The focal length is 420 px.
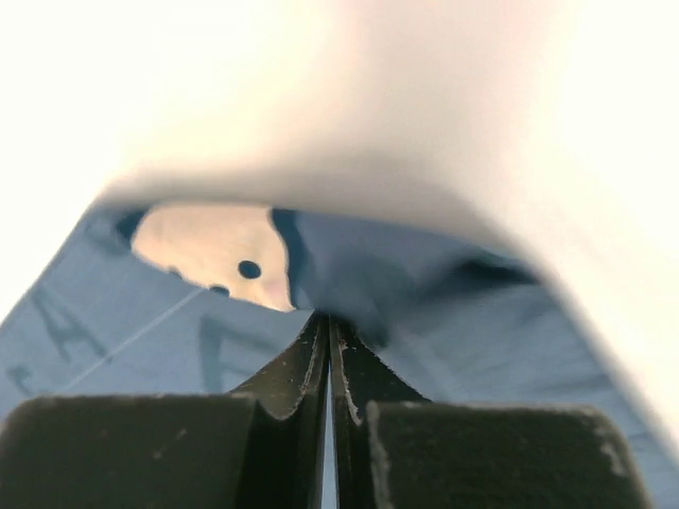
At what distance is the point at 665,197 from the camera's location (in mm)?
97

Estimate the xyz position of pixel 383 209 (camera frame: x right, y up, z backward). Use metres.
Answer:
(0.013, 0.015, -0.125)

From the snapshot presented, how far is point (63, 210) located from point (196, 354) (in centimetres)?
8.7

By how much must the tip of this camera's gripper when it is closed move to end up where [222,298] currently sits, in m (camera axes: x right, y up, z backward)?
(-0.044, 0.004, -0.021)

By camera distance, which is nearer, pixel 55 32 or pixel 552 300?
pixel 552 300

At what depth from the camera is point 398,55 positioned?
103 millimetres

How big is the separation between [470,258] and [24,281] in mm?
233

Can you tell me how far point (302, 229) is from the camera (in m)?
0.137

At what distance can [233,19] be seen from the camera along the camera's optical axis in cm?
11.4

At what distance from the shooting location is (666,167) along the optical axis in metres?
0.094

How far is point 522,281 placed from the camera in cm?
12.0

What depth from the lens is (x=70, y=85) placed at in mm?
148

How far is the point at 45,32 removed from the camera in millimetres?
141

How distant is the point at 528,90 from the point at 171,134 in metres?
0.112

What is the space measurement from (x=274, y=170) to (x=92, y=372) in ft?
0.626

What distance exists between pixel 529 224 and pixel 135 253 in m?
0.152

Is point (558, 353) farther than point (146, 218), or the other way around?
point (146, 218)

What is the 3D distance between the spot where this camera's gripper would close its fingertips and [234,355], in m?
0.062

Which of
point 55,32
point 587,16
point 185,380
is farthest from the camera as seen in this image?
point 185,380

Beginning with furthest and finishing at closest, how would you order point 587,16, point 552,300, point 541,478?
point 552,300 > point 587,16 > point 541,478

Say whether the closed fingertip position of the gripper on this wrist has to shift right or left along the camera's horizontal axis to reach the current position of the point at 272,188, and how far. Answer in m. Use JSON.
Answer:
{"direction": "left", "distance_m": 0.018}

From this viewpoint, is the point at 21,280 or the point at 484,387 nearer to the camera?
the point at 484,387

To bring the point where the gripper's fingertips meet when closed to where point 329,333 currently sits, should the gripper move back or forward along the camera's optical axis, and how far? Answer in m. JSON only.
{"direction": "back", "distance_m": 0.032}

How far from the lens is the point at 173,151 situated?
146mm

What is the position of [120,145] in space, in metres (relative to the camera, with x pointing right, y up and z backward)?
(-0.081, 0.042, -0.152)

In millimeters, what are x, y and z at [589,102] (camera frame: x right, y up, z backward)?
(57, 35, -93)

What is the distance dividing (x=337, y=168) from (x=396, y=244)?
29 millimetres
